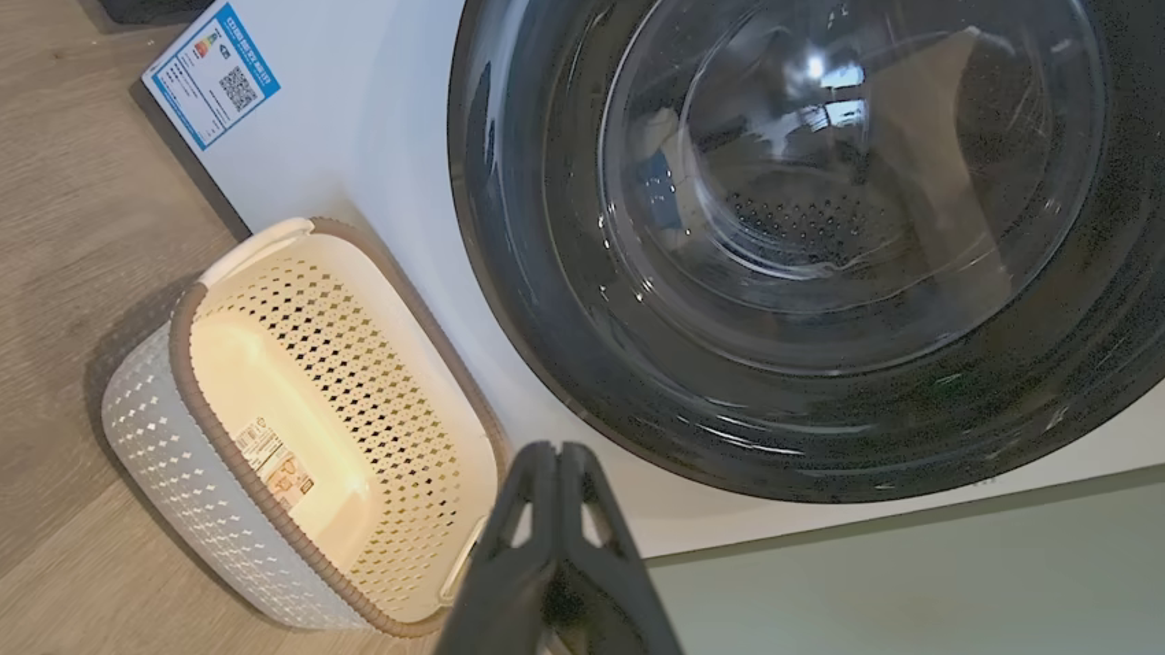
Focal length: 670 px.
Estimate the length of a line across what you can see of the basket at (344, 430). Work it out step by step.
Physical span ≈ 24.2 cm
Opposite edges: (196, 550), (449, 346)
Span in pixels = √((449 - 196)² + (550 - 346)²) = 325 px
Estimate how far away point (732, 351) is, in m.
0.483
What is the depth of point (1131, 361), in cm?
37.5
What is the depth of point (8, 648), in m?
0.374
